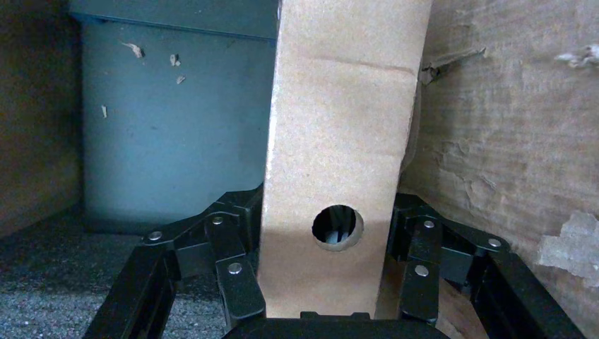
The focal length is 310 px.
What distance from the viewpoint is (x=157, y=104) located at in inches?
10.14

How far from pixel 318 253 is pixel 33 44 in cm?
27.6

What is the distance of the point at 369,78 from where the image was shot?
11.3 centimetres

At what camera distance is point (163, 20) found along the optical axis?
238 millimetres

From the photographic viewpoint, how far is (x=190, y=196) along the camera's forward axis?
10.89 inches

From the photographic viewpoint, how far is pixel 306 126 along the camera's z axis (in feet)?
0.38

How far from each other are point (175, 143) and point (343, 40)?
0.658ft

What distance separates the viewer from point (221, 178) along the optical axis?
27.6 centimetres

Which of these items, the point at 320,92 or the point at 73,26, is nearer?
the point at 320,92

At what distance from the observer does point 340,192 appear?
0.396 feet

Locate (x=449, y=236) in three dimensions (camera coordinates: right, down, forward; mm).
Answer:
(54, 23, 113)

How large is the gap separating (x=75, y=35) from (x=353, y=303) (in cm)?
28.5

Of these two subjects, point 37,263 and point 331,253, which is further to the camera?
point 37,263

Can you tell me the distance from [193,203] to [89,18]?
166mm

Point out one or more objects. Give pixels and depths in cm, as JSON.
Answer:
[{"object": "cardboard box", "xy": [340, 140], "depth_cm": 11.7}]

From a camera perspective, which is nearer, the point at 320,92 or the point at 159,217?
the point at 320,92

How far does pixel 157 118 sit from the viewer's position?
26.0cm

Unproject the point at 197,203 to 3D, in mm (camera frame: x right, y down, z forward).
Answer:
(-94, 28, 279)
